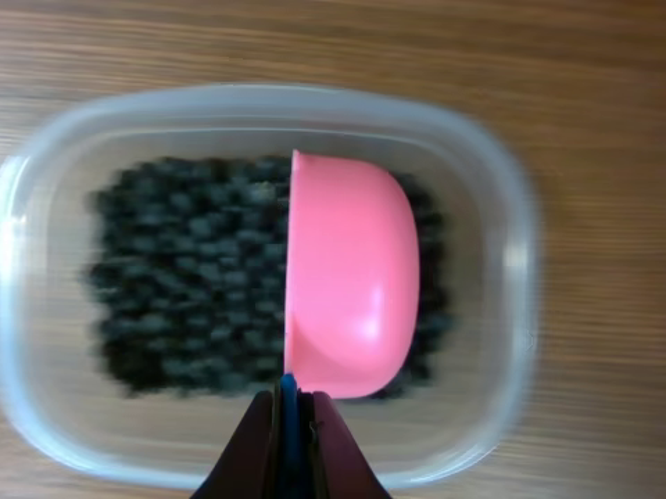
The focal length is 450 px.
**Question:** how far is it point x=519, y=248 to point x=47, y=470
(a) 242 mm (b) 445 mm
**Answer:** (a) 242 mm

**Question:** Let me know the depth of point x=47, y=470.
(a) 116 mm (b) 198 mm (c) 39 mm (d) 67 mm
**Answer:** (b) 198 mm

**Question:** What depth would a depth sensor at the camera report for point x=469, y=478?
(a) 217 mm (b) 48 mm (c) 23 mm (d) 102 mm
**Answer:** (a) 217 mm

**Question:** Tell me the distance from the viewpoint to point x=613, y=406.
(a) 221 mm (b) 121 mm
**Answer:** (a) 221 mm

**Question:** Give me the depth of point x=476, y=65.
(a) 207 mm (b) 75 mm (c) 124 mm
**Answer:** (a) 207 mm

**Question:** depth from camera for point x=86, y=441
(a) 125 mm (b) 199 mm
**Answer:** (b) 199 mm

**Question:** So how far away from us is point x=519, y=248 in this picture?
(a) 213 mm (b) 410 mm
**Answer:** (a) 213 mm

